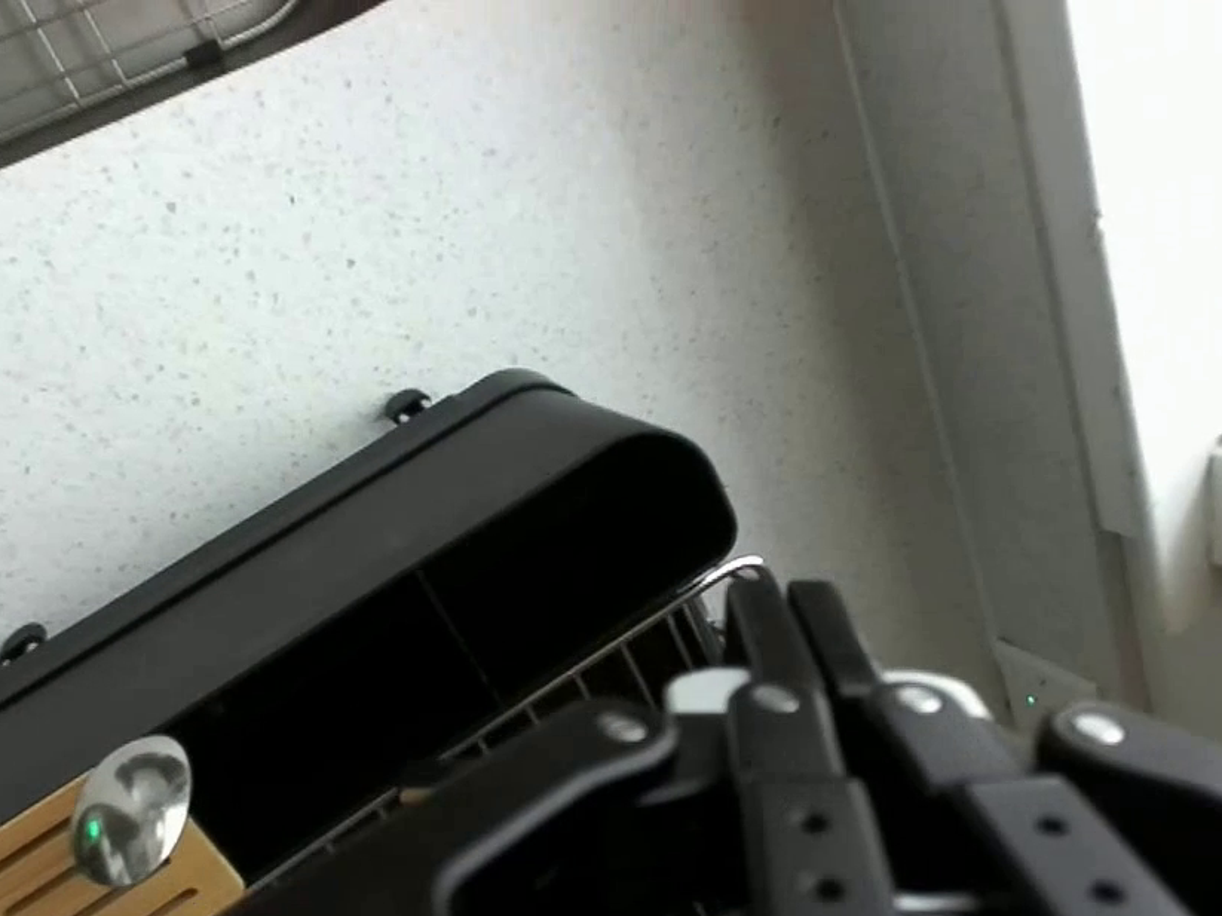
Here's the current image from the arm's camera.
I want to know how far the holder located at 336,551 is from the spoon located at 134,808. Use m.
Roughly 0.112 metres in a straight line.

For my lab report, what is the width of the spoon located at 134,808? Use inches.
It measures about 1.2 inches.

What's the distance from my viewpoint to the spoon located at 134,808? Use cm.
Roughly 28.7 centimetres.

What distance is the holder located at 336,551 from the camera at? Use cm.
Depth: 37.0 centimetres.

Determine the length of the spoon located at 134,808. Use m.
Somewhere around 0.041 metres.

